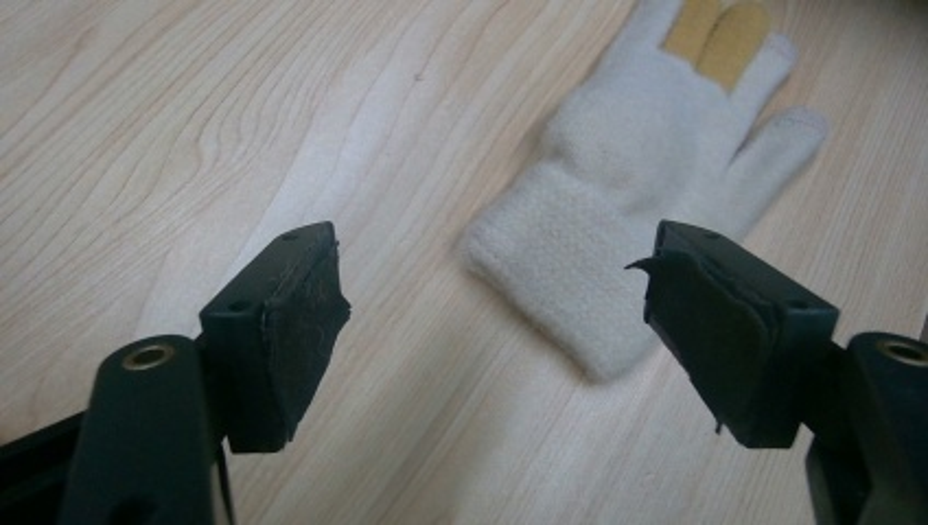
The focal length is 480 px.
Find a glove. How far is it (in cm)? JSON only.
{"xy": [648, 158], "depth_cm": 18.0}
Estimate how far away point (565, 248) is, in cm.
16.8
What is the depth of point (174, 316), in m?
0.16
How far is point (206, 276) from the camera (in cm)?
17.0
